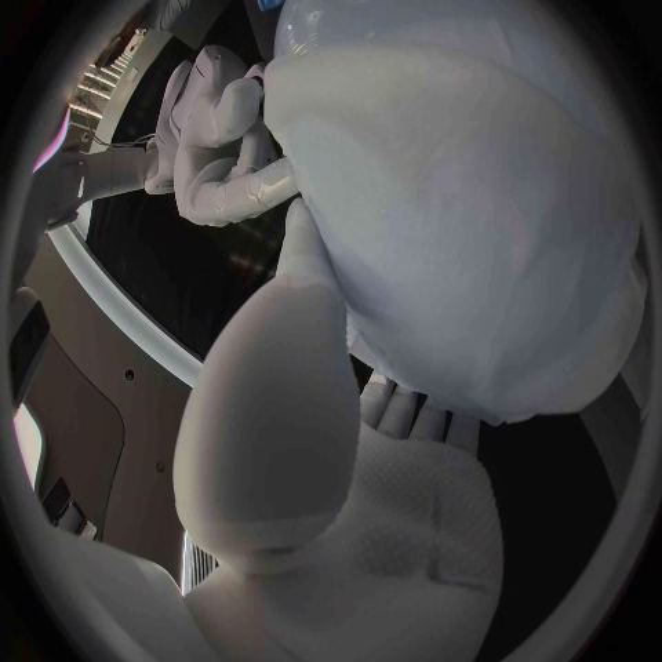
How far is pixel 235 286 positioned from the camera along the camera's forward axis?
46.94 inches

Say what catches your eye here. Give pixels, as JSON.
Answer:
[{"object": "face mask", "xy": [455, 207]}]
